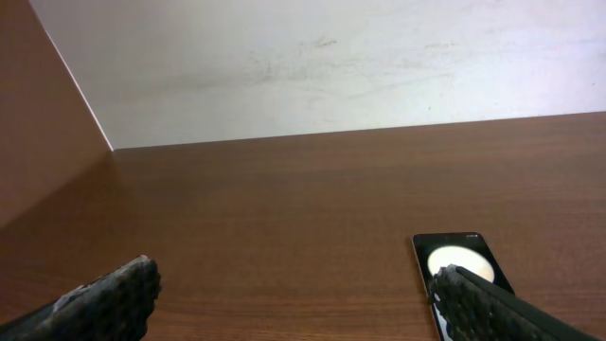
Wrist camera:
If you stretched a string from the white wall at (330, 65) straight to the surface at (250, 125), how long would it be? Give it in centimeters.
20.6
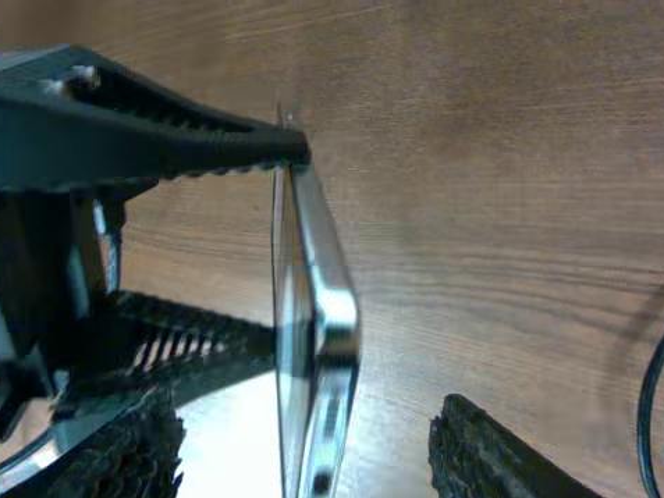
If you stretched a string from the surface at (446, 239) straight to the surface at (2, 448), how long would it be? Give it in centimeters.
78.8
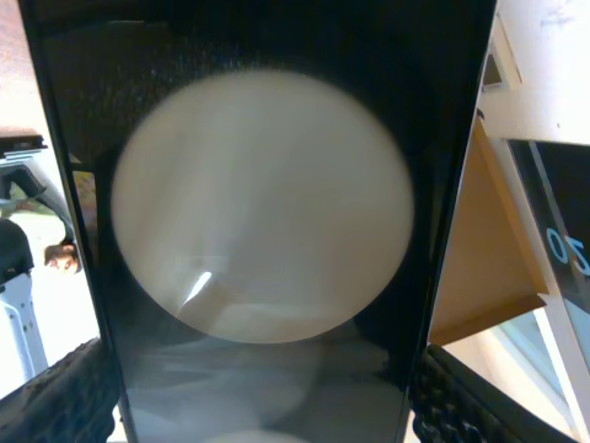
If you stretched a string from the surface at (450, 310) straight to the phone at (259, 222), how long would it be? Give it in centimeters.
103.2
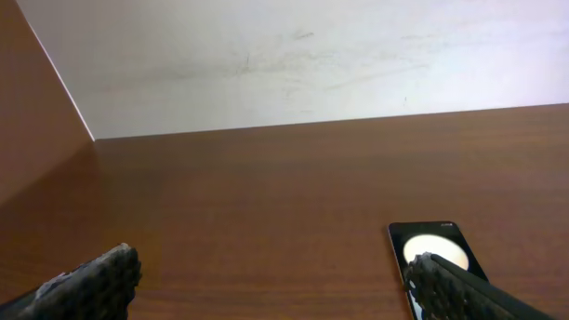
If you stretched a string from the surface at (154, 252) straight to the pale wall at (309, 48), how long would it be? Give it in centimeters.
42.4
